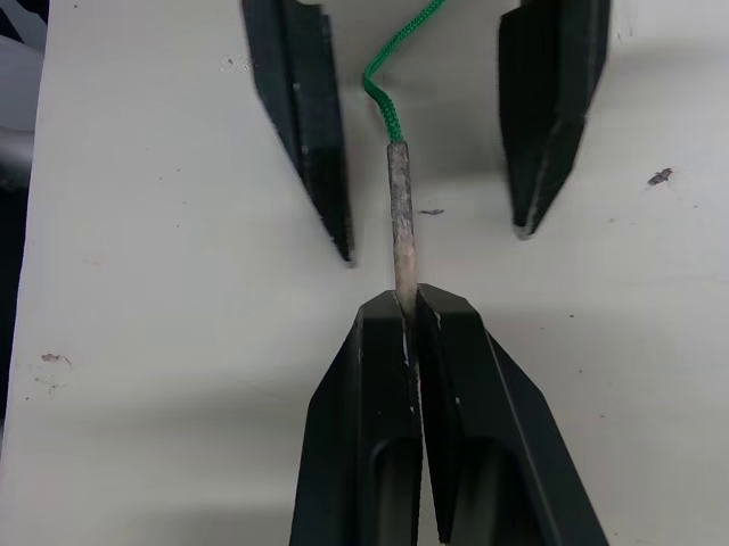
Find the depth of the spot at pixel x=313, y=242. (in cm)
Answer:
10.5 cm
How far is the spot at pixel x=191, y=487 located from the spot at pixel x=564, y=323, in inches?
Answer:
3.4 in
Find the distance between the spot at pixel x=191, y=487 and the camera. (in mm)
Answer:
93 mm
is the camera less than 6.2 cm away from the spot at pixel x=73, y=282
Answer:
No
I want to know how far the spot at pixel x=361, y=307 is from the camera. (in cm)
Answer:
9.0 cm
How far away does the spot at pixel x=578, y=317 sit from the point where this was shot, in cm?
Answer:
10.0 cm
